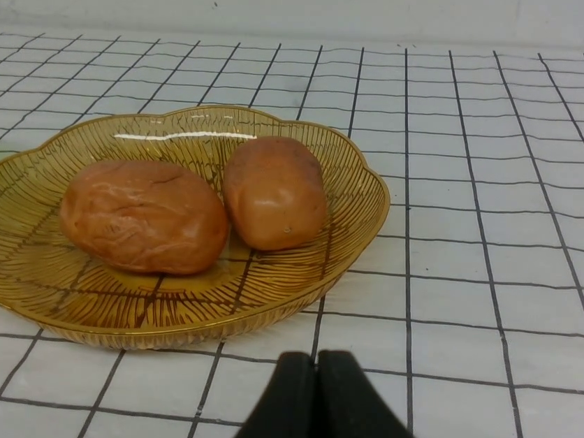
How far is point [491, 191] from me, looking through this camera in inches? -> 17.9 inches
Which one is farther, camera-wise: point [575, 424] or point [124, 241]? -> point [124, 241]
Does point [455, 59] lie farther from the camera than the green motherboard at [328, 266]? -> not in this picture
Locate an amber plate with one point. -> [17, 265]
